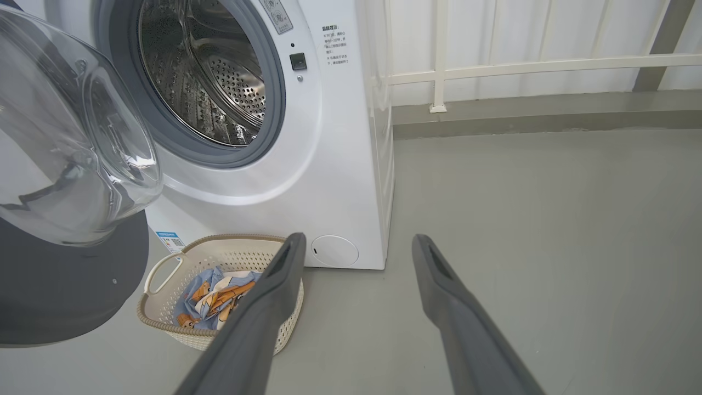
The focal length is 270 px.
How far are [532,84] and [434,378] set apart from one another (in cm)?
121.3

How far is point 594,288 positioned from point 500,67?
85.0 cm

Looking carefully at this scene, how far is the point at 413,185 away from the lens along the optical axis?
874 millimetres

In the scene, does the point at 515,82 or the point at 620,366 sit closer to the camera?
the point at 620,366

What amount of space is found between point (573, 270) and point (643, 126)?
0.833m

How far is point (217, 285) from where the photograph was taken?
0.554 metres

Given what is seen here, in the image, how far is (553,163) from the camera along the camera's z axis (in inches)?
33.55

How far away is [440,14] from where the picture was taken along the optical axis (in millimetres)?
928

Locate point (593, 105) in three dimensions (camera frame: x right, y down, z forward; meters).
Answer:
(0.940, -0.351, 1.006)

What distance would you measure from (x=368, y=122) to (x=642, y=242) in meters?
0.668

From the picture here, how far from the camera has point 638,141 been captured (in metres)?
0.882

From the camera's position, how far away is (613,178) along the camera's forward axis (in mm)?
749

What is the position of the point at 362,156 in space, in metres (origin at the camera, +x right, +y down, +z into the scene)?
(0.022, -0.062, 0.425)

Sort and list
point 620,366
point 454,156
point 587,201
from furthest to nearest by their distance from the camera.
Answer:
point 454,156
point 587,201
point 620,366

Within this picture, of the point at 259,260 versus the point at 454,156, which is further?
the point at 454,156

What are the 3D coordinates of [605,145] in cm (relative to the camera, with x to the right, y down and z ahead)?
(87.4, -17.3, 89.1)

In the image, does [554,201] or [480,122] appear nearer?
[554,201]

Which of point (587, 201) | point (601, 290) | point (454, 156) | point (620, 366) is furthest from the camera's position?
point (454, 156)

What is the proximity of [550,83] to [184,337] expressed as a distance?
1.472 meters

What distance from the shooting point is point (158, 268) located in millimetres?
525

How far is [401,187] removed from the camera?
87.3cm

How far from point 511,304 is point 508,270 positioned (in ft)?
0.269

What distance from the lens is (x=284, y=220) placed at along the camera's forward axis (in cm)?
55.0
